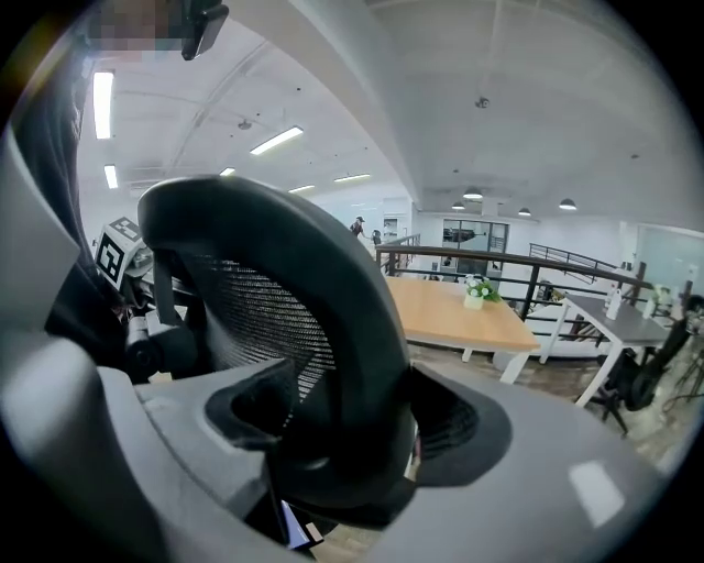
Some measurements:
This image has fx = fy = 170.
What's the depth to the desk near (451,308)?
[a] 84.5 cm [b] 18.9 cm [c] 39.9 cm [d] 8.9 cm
[a]
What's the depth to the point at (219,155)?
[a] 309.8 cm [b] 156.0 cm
[a]
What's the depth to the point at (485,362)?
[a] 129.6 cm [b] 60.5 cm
[a]
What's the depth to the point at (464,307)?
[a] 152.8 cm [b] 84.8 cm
[b]
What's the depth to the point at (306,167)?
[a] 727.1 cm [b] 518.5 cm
[b]
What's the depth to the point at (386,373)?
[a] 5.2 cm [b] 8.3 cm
[b]
